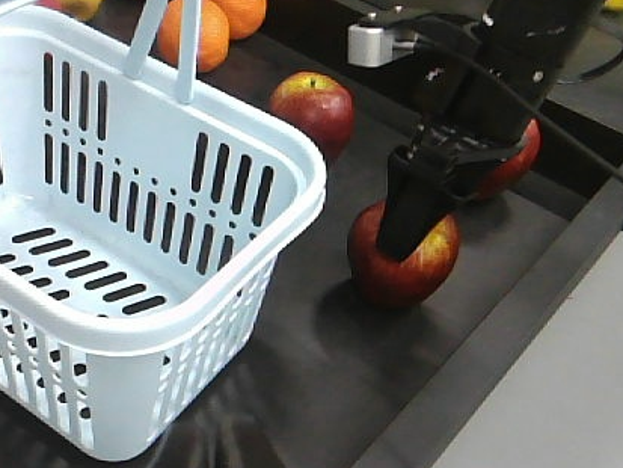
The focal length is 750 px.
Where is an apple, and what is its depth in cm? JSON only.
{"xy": [388, 284], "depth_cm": 51.8}
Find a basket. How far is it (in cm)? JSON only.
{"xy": [73, 210], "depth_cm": 57.3}
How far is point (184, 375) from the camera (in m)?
0.406
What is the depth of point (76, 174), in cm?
55.0
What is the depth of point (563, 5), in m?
0.406
